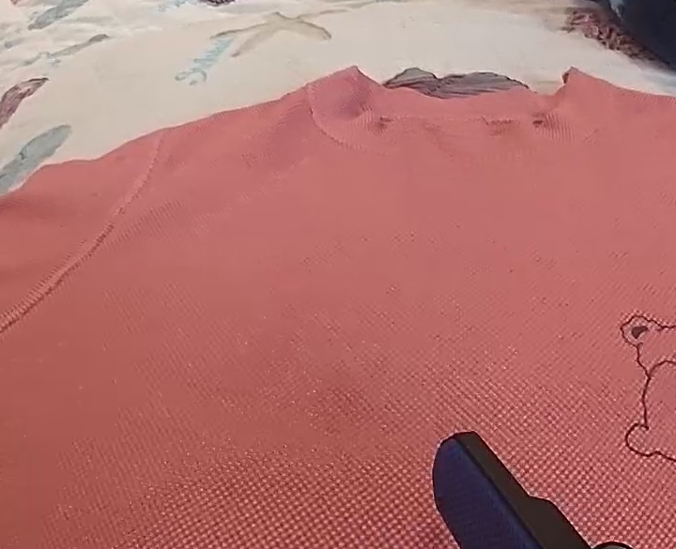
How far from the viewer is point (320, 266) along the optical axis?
187mm

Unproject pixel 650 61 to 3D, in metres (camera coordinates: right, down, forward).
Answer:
(0.196, -0.123, 0.299)

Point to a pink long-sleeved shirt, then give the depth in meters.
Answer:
[334,317], 0.169 meters

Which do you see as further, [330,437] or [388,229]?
[388,229]

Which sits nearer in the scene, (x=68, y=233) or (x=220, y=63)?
(x=68, y=233)

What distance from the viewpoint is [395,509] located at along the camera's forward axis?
12.6cm

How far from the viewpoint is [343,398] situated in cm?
15.0

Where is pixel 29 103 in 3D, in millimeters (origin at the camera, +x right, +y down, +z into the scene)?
(-284, -165, 475)

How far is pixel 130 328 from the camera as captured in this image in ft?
0.57

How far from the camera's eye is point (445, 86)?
0.960ft

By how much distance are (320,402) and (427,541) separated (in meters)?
0.05

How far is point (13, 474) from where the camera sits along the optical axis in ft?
0.45

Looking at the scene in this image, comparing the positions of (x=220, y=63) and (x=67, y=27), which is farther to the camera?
(x=67, y=27)

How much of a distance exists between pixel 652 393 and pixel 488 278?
0.06 metres

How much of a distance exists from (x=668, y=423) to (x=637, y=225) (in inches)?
3.20

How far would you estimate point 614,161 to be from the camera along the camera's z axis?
0.714ft

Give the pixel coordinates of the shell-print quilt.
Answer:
[156,26]

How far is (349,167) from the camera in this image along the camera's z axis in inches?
9.16
